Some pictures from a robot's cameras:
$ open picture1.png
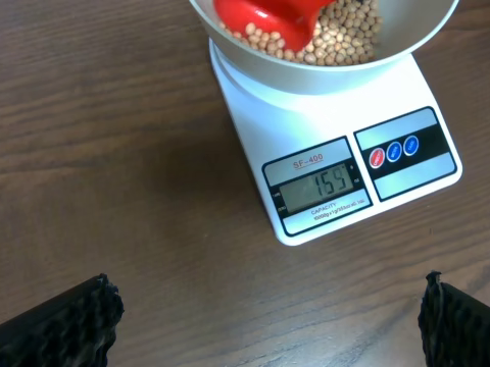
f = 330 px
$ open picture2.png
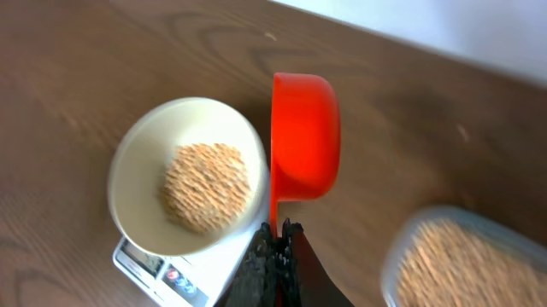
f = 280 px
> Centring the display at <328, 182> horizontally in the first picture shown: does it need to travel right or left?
Left
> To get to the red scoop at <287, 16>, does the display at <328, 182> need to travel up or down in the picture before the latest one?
Up
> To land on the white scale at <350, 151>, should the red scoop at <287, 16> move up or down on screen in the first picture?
Down
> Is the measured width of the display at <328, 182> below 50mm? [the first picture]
Yep
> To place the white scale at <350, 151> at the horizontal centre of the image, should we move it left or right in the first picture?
Left
